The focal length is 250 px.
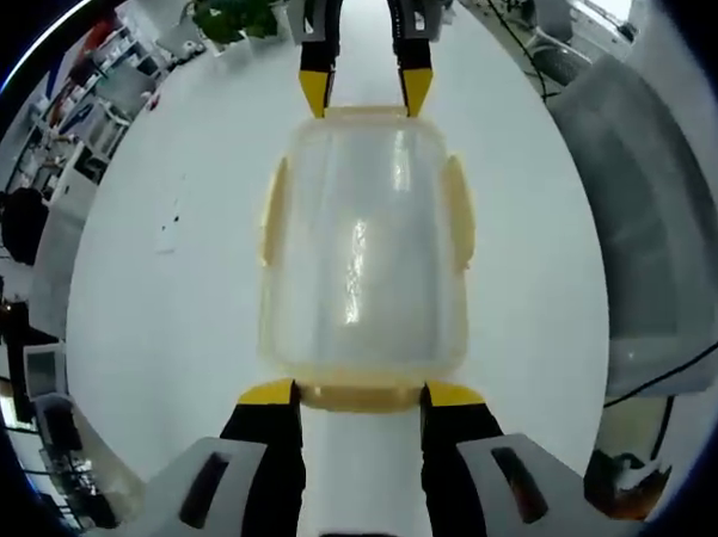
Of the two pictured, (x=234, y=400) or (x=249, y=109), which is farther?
(x=249, y=109)

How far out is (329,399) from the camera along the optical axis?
106mm

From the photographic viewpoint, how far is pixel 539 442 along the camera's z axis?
16.6 centimetres

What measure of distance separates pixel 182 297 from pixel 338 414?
0.24m

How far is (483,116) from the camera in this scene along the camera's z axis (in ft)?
0.90

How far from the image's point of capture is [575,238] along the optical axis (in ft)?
0.71

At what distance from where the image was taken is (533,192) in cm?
23.7

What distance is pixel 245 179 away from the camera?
304 millimetres

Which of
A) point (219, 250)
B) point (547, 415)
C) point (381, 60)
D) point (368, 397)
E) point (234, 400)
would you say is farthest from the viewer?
point (381, 60)

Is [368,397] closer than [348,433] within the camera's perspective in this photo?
Yes

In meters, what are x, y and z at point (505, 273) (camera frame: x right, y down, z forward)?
(0.145, 0.006, 0.222)

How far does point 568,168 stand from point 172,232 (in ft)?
1.89

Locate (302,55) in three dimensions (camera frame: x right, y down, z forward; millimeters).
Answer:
(-39, -145, 124)

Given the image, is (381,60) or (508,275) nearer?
(508,275)

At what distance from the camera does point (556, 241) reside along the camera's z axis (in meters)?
0.22

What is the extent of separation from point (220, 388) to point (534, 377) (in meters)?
0.33

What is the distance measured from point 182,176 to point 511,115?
1.769 feet

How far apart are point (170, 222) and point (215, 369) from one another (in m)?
0.24

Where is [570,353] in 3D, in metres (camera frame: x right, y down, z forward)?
(0.222, 0.091, 0.186)

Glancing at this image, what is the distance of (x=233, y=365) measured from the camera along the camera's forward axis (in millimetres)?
239

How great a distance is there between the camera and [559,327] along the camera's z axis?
196 mm

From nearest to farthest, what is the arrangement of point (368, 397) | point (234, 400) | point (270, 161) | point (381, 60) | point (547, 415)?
point (368, 397), point (547, 415), point (234, 400), point (270, 161), point (381, 60)

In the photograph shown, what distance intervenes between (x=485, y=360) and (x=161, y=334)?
395mm
